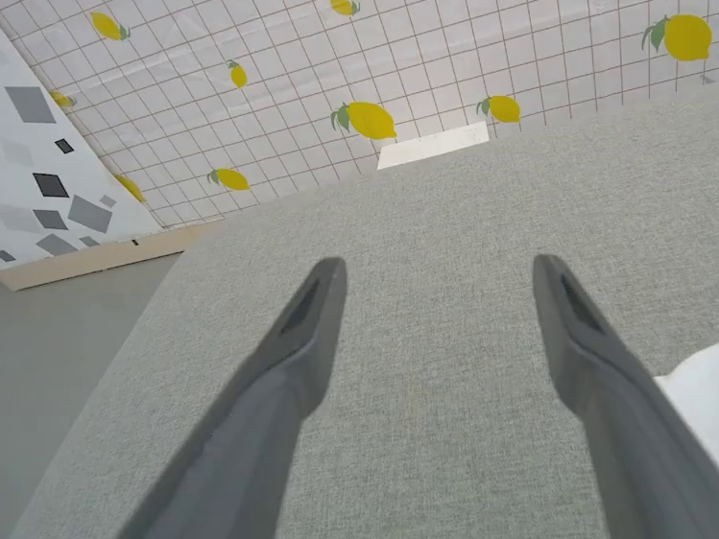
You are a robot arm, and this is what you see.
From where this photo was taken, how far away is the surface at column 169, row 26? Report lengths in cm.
Maybe 84.2 centimetres.

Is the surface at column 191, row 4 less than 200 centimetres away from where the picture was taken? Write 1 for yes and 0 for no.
1

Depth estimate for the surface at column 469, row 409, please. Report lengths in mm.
214 millimetres from the camera.

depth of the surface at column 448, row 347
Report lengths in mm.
Roughly 242 millimetres.

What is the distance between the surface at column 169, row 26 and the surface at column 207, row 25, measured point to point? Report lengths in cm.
Just about 7.1 centimetres.

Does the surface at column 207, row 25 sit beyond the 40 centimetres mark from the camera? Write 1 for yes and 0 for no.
1

